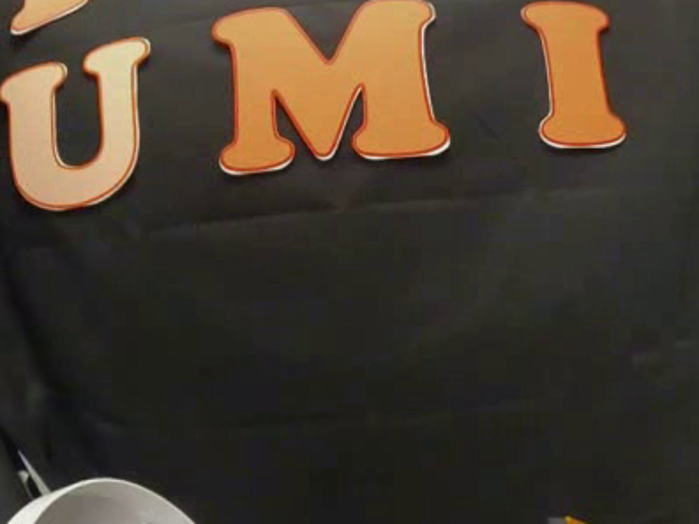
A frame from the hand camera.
For this image, determine the depth of the spot at pixel (503, 73). Use cm. Digits only.
97.9
the depth at the spot at pixel (482, 385) in cm? Digits only.
97.0
At what distance from the camera does the spot at pixel (484, 254) appear in cm? Digits only.
96.6
Camera-to-spot at pixel (636, 7) range in cm? Digits only.
98.9
Along the viewing direction, how far away is the spot at pixel (138, 140) in cm? Digits only.
100.0
Estimate the distance between the camera and the spot at pixel (516, 351). Use cm. Digits only.
96.4
For this image, determine the depth of the spot at pixel (548, 196). Use cm. Digits only.
96.4
Kindly provide the distance between the spot at pixel (484, 254) and the spot at pixel (482, 385). Use cm. Digits only.
26.3
